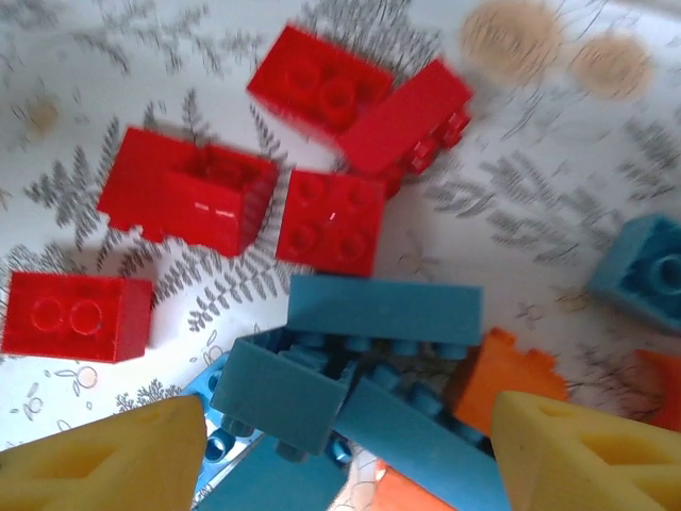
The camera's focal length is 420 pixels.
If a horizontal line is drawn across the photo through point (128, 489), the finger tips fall above it.
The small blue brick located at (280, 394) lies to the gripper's left.
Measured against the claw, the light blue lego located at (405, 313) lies right.
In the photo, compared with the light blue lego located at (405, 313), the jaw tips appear lower.
